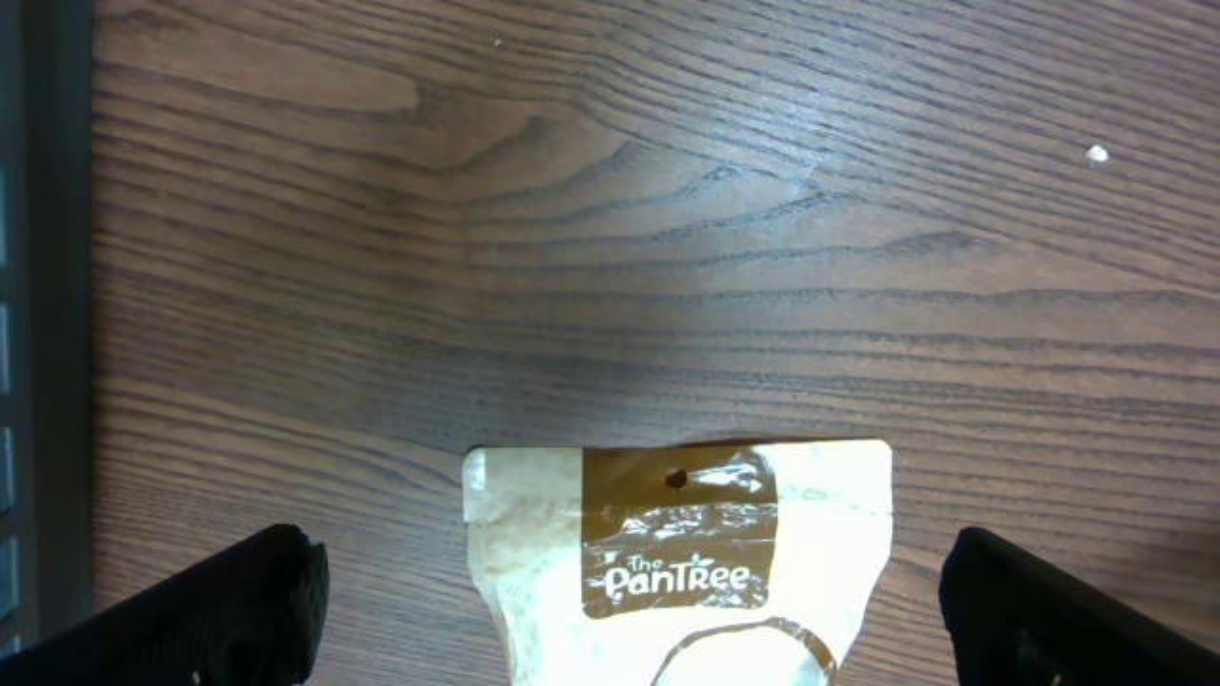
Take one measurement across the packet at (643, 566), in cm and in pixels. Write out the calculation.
Real size: about 15.4 cm
Endpoints: (471, 570), (884, 561)
Size in the image = sqrt((884 - 471)^2 + (570 - 561)^2) = 413 px
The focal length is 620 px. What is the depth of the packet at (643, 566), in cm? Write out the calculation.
Depth = focal length * real size / size in the image = 620 * 15.4 / 413 = 23.1 cm
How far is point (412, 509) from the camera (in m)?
0.232
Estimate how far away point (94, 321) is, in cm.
21.0
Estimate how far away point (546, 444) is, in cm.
22.5
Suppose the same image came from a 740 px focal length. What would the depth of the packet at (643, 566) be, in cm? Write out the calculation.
Depth = focal length * real size / size in the image = 740 * 15.4 / 413 = 27.6 cm
